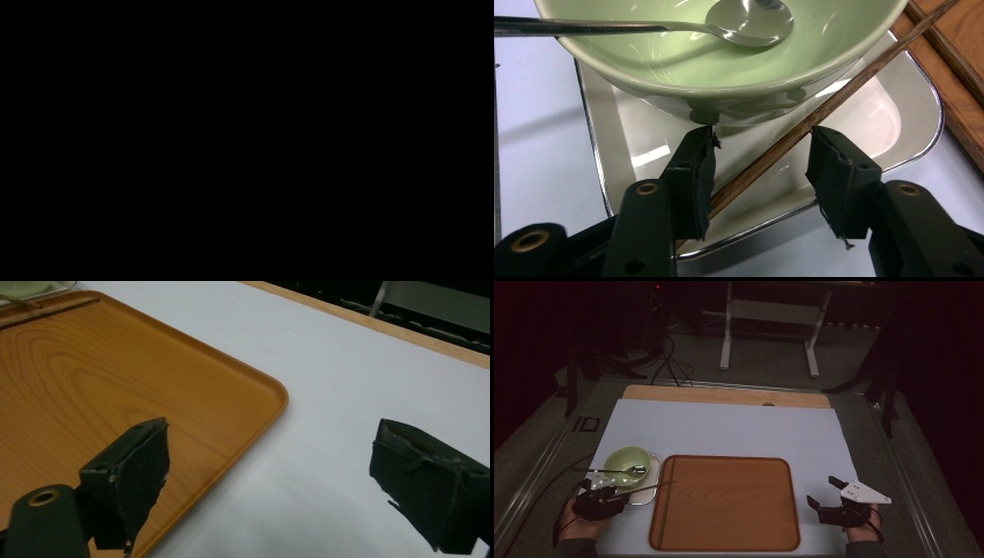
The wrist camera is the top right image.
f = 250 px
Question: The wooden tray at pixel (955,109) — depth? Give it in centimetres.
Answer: ~12.5 cm

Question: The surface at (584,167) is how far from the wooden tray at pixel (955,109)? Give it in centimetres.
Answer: ~18.7 cm

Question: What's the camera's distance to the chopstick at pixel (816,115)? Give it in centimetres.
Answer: ~12.1 cm

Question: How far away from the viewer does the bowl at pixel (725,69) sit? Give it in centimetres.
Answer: ~12.7 cm

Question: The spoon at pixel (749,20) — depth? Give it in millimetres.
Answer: ~122 mm

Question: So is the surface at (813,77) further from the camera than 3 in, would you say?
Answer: no

